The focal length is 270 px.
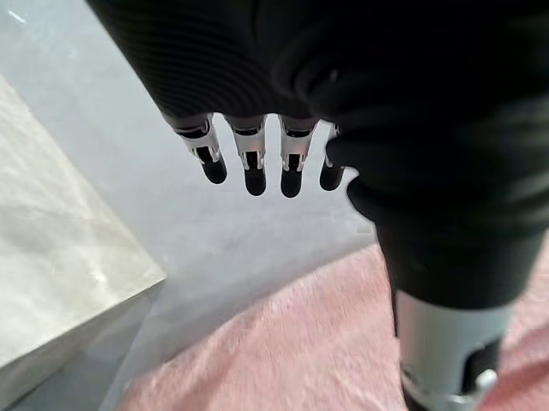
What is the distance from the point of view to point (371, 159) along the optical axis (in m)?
0.06

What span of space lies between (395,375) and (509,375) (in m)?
0.08

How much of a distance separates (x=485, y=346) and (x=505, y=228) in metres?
0.03

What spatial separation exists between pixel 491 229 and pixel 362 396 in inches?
7.56

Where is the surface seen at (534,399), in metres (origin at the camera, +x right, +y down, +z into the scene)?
(0.181, 0.127, 0.185)

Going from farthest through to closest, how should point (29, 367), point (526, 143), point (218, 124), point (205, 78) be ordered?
point (218, 124), point (29, 367), point (205, 78), point (526, 143)

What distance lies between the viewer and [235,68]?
0.225ft

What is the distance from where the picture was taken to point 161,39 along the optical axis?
61mm

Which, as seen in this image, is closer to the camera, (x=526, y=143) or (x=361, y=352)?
(x=526, y=143)

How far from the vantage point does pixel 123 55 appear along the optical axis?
0.07 meters

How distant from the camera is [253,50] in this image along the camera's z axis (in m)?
0.06

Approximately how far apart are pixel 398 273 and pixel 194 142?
11.6cm

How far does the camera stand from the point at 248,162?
16.0 centimetres

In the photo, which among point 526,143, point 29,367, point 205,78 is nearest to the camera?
point 526,143

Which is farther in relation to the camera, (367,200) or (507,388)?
(507,388)

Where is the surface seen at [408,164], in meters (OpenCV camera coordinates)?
(0.024, -0.011, 0.051)

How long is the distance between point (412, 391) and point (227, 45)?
0.344 feet

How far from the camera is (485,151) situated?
4.5 cm

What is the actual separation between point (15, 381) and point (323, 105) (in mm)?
249

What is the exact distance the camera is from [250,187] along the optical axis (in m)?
0.18

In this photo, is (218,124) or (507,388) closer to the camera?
(507,388)

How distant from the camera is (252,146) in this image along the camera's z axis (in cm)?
14.8

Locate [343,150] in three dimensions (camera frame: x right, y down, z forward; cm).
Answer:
(1.5, -1.7, 6.4)
